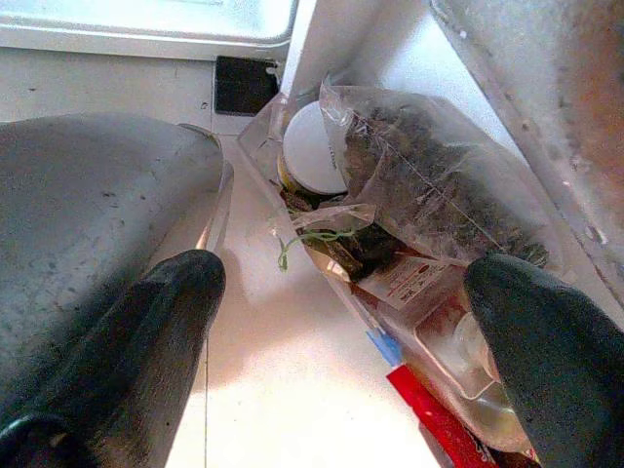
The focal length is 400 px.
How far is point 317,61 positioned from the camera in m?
0.300

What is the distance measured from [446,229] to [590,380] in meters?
0.169

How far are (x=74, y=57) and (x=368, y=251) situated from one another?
44.1cm

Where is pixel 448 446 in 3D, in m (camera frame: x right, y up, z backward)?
(0.107, -0.171, -0.308)

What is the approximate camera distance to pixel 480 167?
0.228 metres

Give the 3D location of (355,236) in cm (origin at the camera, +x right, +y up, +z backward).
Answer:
(3.5, -0.6, -32.2)

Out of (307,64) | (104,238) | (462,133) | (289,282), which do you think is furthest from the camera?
(289,282)

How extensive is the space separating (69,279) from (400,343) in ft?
0.891

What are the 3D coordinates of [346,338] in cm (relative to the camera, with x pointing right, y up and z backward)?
(4.6, -15.0, -53.9)

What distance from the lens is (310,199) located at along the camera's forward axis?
1.107ft

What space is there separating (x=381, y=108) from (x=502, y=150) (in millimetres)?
79

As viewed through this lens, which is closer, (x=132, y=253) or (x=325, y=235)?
(x=132, y=253)

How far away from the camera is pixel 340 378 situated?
536 mm

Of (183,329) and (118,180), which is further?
(118,180)

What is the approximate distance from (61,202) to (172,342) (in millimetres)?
48

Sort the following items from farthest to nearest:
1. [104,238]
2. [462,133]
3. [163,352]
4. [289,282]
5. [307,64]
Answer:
[289,282]
[307,64]
[462,133]
[104,238]
[163,352]

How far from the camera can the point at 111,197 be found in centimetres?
10.2

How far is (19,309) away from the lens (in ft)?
0.238

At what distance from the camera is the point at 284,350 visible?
531 millimetres

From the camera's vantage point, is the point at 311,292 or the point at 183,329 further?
the point at 311,292

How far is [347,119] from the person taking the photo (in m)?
0.263

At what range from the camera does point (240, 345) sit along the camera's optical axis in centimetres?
52.6

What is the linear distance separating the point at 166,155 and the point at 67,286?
0.071 metres
